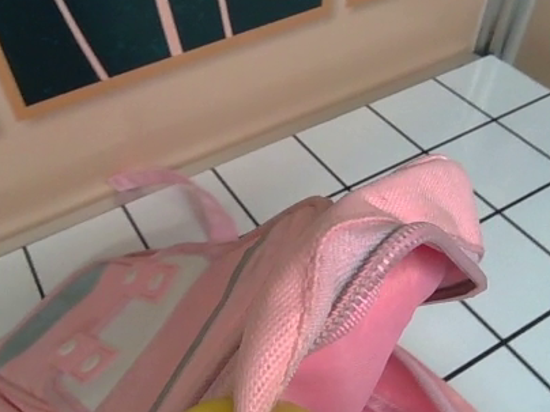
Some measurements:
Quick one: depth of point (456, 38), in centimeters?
Somewhere near 71.9 cm.
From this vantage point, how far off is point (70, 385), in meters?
Point (70, 385) sits about 0.351 m away.
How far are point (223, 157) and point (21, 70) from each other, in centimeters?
It's about 22.0 cm.
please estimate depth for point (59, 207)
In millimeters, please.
Point (59, 207) sits about 531 mm away.
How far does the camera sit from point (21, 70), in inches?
17.0 in from the camera.
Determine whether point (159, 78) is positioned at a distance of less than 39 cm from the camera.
no
